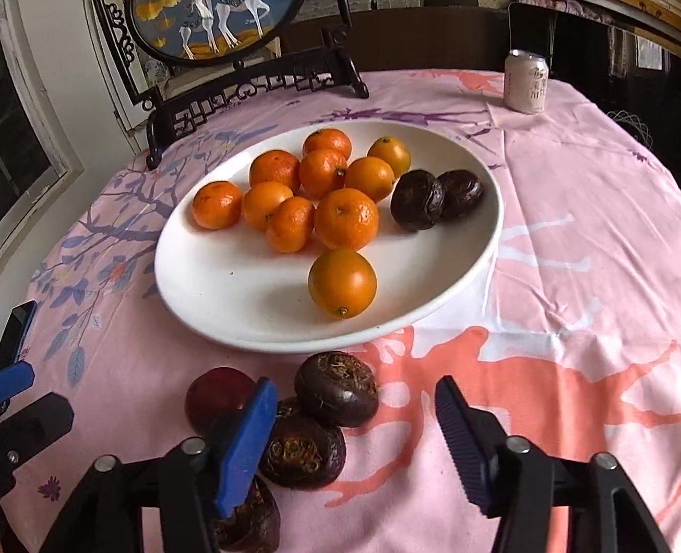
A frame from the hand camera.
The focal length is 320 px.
The smooth red fruit at [215, 396] is at a depth of 0.137 m.
Of the white plate at [215, 294] and the point at [549, 517], the camera is closer to the point at [549, 517].
The camera depth at the point at [319, 320] is 0.182 m.
